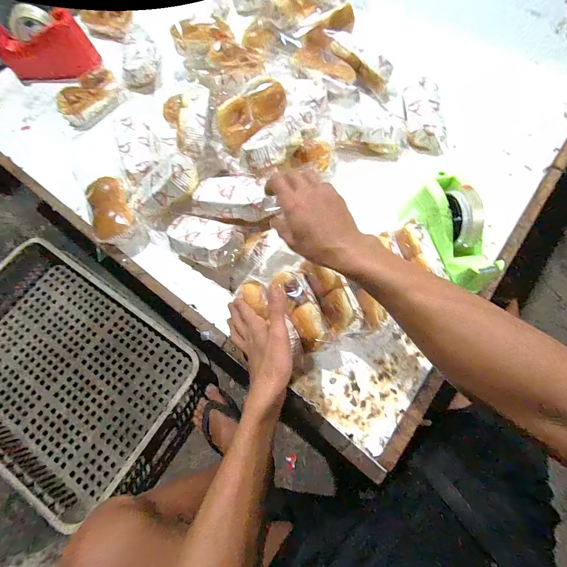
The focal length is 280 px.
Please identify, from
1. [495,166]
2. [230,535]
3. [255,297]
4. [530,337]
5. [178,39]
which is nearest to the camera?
[530,337]

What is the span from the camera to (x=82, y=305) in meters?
0.757

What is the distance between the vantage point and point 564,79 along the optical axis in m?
0.603

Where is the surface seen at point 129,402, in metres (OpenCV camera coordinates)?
(-0.382, 0.296, 0.694)

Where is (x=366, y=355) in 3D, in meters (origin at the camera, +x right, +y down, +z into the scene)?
(0.131, 0.114, 0.443)

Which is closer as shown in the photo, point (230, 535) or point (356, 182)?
point (230, 535)

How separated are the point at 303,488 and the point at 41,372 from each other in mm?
704

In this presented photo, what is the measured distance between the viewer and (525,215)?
0.503 m

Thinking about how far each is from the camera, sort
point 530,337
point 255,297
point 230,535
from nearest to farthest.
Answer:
point 530,337 → point 230,535 → point 255,297

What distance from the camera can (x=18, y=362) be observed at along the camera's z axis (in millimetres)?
718

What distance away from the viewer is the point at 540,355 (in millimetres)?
208

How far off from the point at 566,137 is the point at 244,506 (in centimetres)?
82.5

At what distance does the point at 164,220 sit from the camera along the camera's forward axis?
0.512 metres

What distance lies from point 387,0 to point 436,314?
0.993 m

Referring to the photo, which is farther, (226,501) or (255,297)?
(255,297)

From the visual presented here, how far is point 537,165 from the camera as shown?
0.541 metres

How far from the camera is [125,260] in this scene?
0.486 meters

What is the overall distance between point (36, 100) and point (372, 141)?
29.16 inches

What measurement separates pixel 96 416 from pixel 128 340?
0.191 m

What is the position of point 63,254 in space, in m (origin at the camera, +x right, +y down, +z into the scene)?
(-0.568, -0.076, 0.723)

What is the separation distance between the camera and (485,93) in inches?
24.50

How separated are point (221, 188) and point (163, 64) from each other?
473 millimetres

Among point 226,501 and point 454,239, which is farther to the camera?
point 454,239
